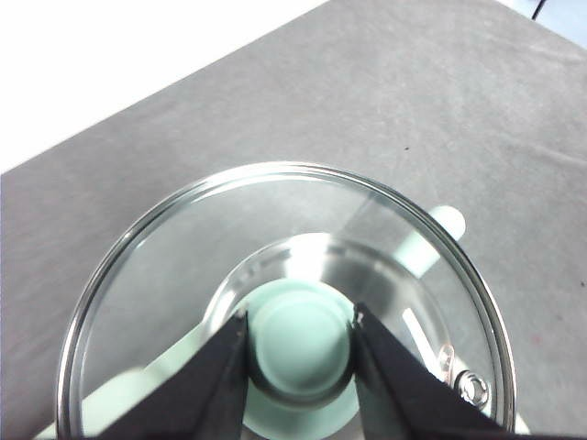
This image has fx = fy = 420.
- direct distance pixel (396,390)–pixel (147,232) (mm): 116
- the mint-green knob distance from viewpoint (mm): 108
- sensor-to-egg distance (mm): No egg in this image
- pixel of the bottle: Not visible
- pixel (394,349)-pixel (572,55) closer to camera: pixel (394,349)
